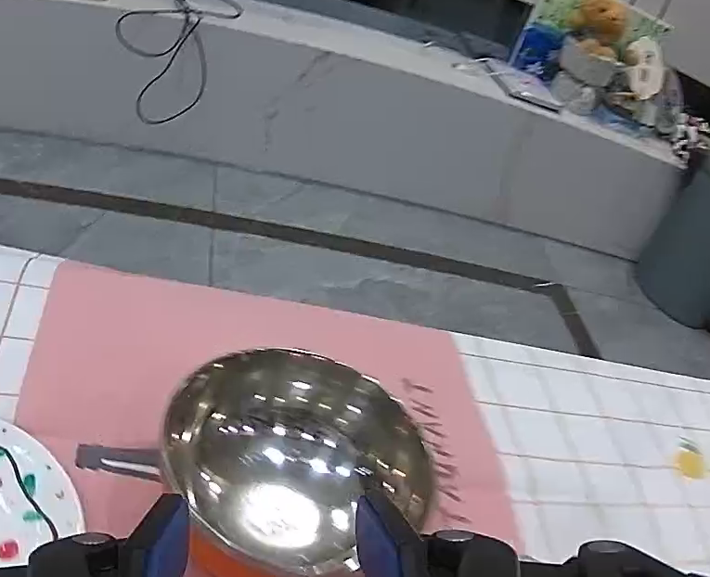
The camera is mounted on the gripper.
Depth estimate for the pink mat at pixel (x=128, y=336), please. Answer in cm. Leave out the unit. 41.5
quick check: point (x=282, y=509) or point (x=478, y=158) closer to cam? point (x=282, y=509)
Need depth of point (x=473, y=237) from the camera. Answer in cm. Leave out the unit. 157.2
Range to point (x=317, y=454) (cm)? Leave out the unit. 33.2
